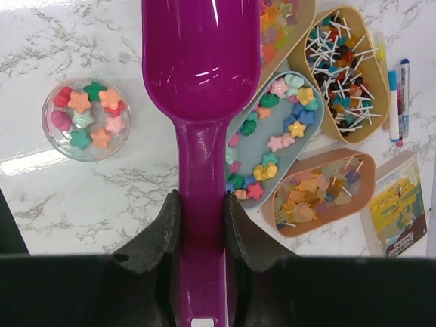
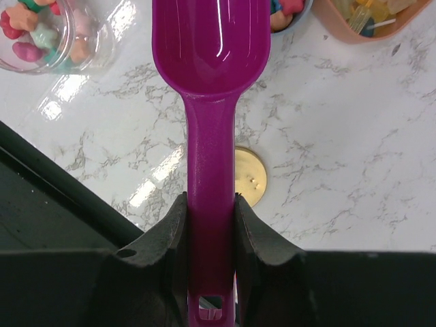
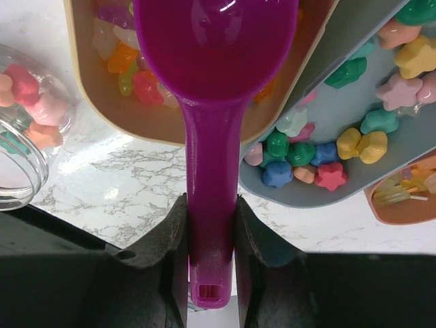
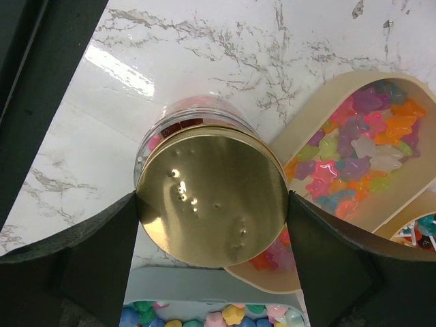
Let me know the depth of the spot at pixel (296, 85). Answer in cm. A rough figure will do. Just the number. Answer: 20
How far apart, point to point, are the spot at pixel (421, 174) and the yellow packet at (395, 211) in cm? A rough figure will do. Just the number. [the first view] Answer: 10
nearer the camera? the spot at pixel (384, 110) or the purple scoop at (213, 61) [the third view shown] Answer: purple scoop at (213, 61)
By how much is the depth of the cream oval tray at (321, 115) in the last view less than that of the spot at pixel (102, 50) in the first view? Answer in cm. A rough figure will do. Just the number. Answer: 15
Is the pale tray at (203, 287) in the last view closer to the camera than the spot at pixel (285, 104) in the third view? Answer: No.
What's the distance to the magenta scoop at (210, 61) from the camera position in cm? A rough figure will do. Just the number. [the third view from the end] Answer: 13
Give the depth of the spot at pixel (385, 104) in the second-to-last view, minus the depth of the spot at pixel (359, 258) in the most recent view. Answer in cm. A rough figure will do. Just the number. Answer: 10
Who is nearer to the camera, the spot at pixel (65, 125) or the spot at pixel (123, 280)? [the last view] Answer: spot at pixel (123, 280)
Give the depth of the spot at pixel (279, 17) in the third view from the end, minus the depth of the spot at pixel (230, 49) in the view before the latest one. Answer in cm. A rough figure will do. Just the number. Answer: 17
